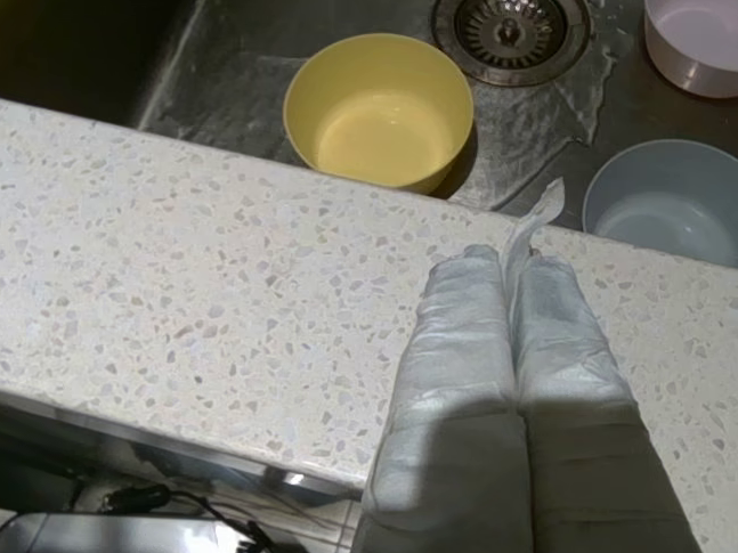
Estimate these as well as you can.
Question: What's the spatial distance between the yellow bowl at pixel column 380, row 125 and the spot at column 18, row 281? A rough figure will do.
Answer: About 29 cm

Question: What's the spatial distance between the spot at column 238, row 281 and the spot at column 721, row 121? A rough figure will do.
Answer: About 37 cm

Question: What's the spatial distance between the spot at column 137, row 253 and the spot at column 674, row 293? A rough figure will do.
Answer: About 17 cm

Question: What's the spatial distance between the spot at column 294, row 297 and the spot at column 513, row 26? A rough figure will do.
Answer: About 36 cm

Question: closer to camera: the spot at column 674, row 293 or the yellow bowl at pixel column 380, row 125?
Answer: The spot at column 674, row 293

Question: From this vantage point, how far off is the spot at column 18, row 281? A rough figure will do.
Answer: About 25 cm

